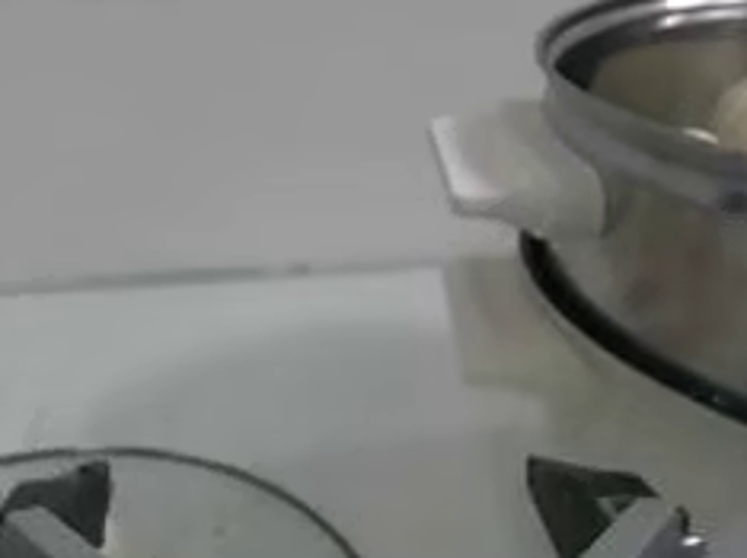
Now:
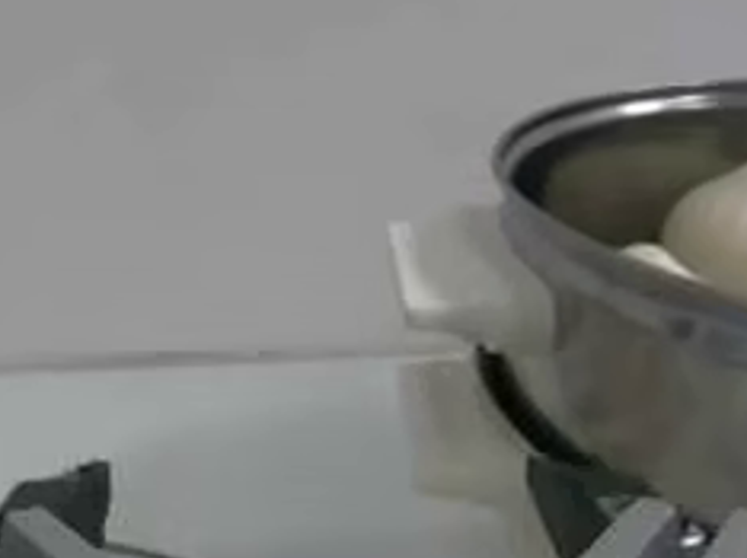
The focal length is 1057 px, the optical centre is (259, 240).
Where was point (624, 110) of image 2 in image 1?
[668, 4]
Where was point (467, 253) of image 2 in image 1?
[513, 144]
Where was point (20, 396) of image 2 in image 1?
[58, 313]
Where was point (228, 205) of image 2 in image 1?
[259, 119]
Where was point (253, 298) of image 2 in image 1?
[286, 212]
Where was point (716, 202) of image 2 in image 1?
out of view
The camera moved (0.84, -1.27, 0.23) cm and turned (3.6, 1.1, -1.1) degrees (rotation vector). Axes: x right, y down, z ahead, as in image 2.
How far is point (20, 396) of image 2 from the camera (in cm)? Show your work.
In image 1: (58, 313)
Lens distortion: small
Without the rotation = (58, 313) rotated by (-3.6, -1.1, 1.1) degrees = (34, 376)
Parallax in y = 376 - 396 = -20 px
Pixels from centre = 376 - 240 = 136 px
Depth = (focal length * move down - pixels from centre * move ahead) / parallax = (1057 * (-1.27) - 136 * 0.23) / (-20) = (-1342.39 - 31.28) / (-20) = -1373.67 / (-20) = 68.7 cm
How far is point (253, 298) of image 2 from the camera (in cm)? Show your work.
In image 1: (286, 212)
Lens distortion: small
Without the rotation = (286, 212) rotated by (-3.6, -1.1, 1.1) degrees = (266, 279)
Parallax in y = 279 - 298 = -19 px
Pixels from centre = 279 - 240 = 39 px
Depth = (focal length * move down - pixels from centre * move ahead) / parallax = (1057 * (-1.27) - 39 * 0.23) / (-19) = (-1342.39 - 8.97) / (-19) = -1351.36 / (-19) = 71.1 cm
